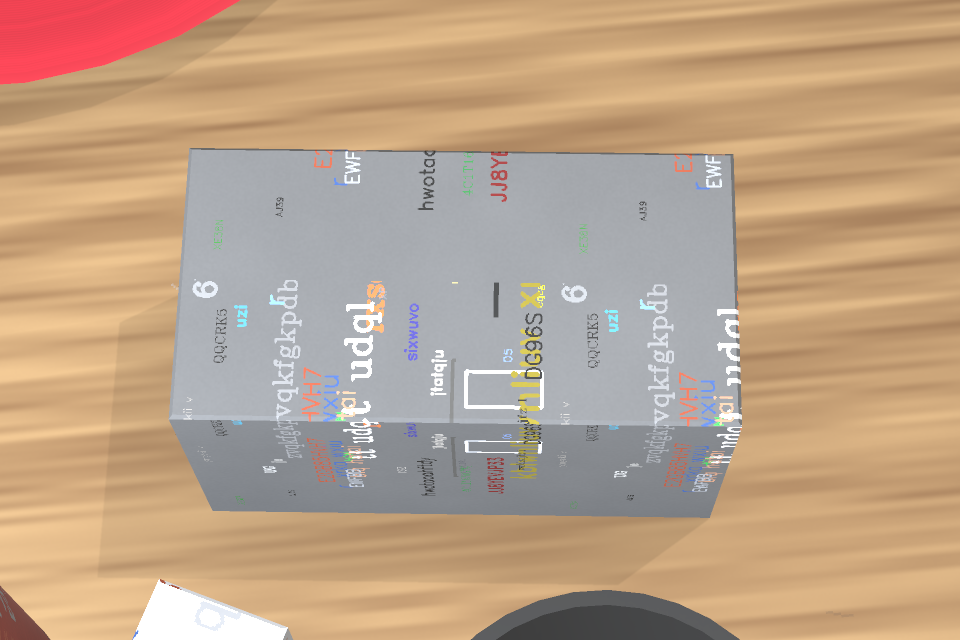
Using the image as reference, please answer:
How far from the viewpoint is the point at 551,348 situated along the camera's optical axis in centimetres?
43.5

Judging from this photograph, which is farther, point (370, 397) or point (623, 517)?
point (623, 517)

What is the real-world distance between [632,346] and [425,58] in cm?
14.0

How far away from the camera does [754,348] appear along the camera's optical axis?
513 millimetres

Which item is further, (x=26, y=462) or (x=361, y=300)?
(x=26, y=462)

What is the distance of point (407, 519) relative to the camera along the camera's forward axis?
49.7 centimetres

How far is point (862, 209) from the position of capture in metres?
0.526

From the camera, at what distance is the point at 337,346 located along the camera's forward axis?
43.6cm

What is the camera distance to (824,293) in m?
0.518

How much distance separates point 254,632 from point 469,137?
16.1cm

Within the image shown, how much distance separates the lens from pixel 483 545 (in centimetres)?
49.5

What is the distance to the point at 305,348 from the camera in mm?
436

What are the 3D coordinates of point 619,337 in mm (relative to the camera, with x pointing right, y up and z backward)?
(30, -4, -436)

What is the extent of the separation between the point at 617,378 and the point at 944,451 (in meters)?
0.112

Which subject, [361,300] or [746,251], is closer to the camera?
[361,300]

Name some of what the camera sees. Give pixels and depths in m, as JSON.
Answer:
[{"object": "box", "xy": [458, 331], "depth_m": 0.437}]

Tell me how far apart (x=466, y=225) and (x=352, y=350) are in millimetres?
38

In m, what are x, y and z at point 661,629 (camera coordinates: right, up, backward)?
(0.036, -0.062, -0.403)
